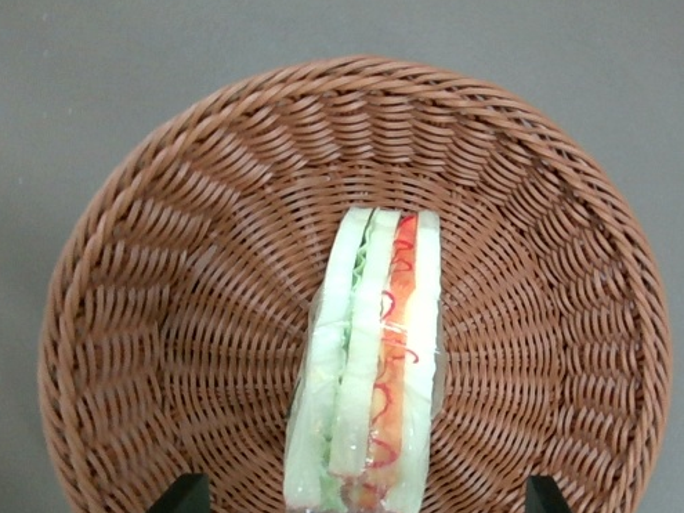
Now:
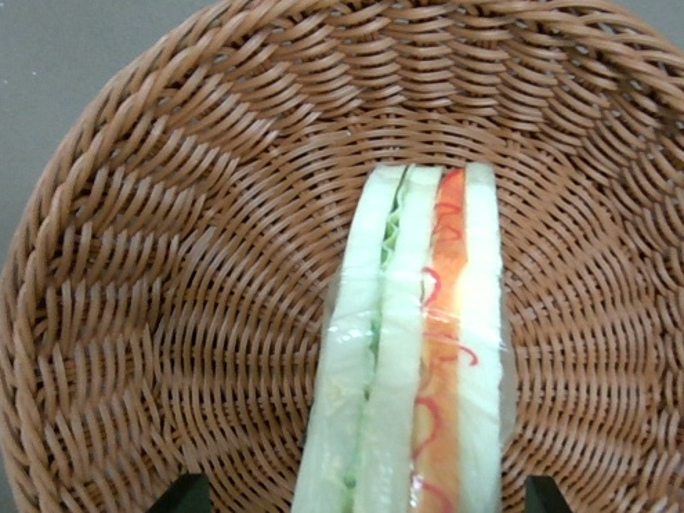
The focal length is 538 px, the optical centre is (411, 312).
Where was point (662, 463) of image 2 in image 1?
[559, 446]
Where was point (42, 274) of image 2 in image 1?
[85, 279]
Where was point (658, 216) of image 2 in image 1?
[562, 257]
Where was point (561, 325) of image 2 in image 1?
[486, 337]
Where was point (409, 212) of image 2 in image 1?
[374, 247]
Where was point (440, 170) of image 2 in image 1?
[398, 214]
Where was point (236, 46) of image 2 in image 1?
[249, 115]
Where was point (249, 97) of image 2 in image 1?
[253, 149]
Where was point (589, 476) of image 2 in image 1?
[504, 454]
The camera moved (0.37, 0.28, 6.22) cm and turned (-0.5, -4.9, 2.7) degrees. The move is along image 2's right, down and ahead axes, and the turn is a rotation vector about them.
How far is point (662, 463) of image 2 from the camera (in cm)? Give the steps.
Match in image 1: (559, 446)
Lens distortion: small
Without the rotation = (559, 446) rotated by (0.5, 4.9, -2.7) degrees = (616, 436)
Shift in x = 616 - 662 = -46 px
Pixels from centre = 616 - 411 = 205 px
Depth = (focal length * move right - pixels from centre * move ahead) / shift = (538 * 0.37 - 205 * 6.22) / (-46) = (199.06 - 1275.1) / (-46) = -1076.04 / (-46) = 23.4 cm
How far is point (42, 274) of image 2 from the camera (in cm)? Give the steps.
Match in image 1: (85, 279)
Lens distortion: small
Without the rotation = (85, 279) rotated by (0.5, 4.9, -2.7) degrees = (144, 290)
Shift in x = 144 - 42 = 102 px
Pixels from centre = 144 - 411 = -267 px
Depth = (focal length * move right - pixels from centre * move ahead) / shift = (538 * 0.37 - (-267) * 6.22) / 102 = (199.06 - (-1660.74)) / 102 = 1859.8 / 102 = 18.2 cm
